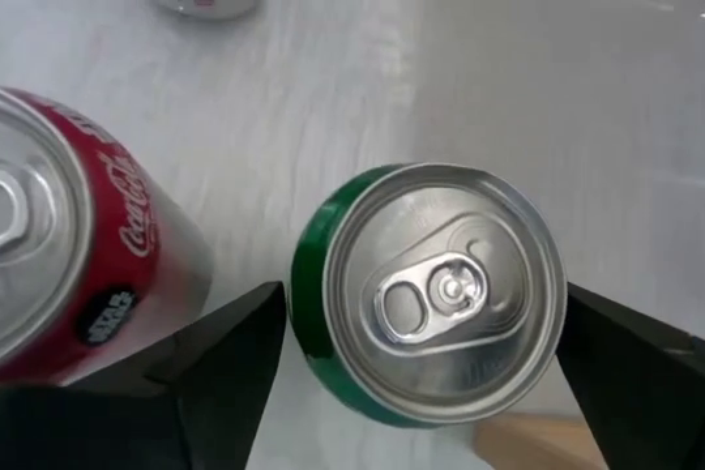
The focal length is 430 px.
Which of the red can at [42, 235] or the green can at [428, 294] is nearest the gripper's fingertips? the green can
